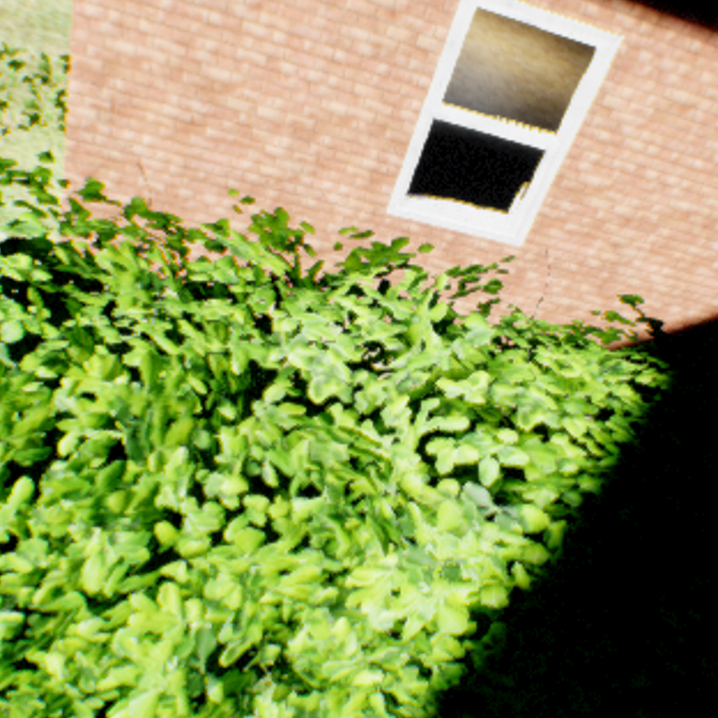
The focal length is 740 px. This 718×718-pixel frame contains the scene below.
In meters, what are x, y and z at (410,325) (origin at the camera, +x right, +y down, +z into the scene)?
(0.18, -0.12, 2.41)

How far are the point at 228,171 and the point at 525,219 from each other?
2078mm

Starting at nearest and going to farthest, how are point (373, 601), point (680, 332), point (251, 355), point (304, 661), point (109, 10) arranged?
1. point (373, 601)
2. point (304, 661)
3. point (251, 355)
4. point (109, 10)
5. point (680, 332)

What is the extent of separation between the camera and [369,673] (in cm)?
155

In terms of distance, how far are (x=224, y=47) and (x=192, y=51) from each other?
0.19 m

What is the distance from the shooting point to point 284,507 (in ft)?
5.38

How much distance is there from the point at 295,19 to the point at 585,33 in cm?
174

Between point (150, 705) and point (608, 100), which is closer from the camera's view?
point (150, 705)

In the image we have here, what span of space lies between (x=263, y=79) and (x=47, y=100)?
3.33m

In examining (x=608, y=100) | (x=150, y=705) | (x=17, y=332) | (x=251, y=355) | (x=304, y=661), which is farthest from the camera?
(x=608, y=100)

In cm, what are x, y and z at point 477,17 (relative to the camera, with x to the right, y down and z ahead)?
(231, -656, 1348)

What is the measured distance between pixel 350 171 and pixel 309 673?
363 cm

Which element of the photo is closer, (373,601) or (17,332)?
(373,601)

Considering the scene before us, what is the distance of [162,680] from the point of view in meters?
1.50

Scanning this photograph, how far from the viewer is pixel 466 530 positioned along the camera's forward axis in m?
1.72

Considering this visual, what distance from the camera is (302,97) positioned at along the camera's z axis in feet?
14.9

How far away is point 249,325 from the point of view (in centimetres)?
218

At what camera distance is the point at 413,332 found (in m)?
2.40

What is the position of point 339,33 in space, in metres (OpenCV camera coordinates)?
(-0.10, -1.94, 4.27)

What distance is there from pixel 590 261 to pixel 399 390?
155 inches

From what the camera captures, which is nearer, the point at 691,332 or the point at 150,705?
the point at 150,705

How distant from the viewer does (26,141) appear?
6.27 metres

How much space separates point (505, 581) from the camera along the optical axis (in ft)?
5.18
